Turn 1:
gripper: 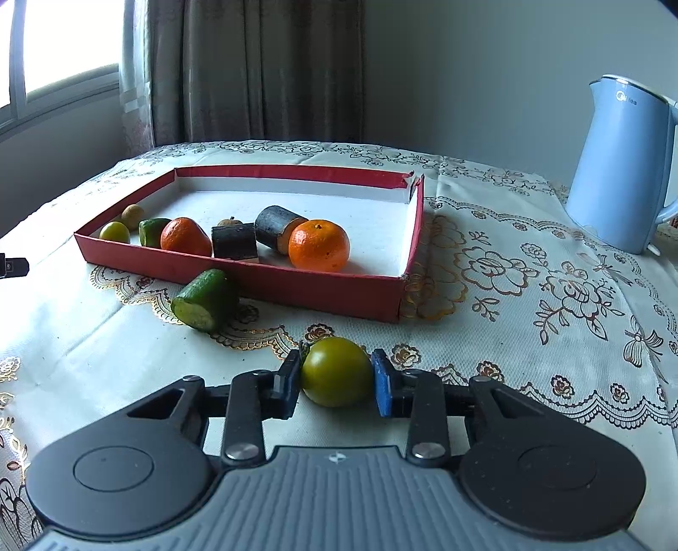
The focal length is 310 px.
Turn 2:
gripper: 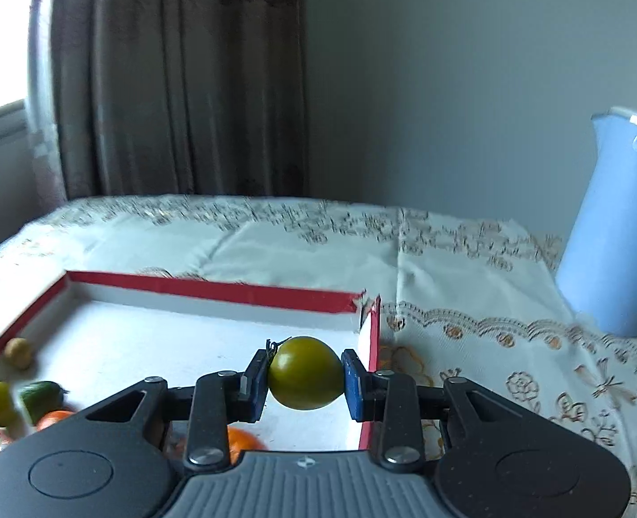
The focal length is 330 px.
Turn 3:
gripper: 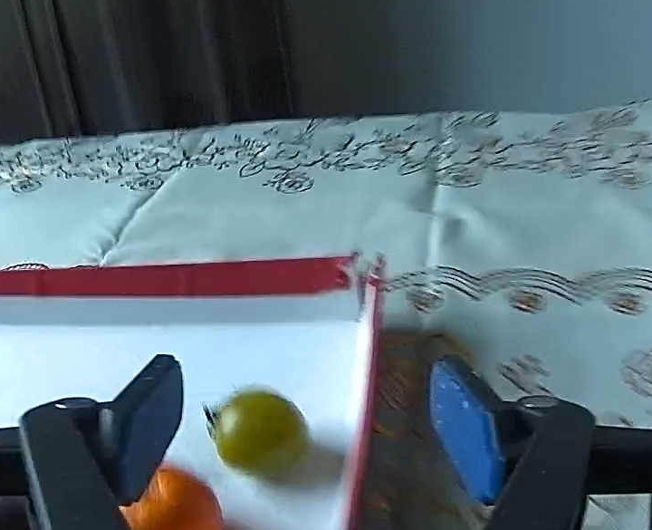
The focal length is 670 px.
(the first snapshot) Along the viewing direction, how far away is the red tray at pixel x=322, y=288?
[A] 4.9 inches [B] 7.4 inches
[B]
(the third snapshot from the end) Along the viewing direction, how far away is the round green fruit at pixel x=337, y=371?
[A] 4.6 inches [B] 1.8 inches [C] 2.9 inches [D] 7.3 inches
[A]
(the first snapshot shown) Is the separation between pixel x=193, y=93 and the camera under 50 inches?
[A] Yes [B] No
[A]
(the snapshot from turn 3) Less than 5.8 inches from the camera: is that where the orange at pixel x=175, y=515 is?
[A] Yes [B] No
[B]
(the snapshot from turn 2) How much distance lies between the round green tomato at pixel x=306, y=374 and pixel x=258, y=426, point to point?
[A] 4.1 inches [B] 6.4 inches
[A]
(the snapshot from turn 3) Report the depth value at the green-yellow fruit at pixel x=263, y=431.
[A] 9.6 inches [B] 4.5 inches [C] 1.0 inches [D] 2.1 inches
[A]
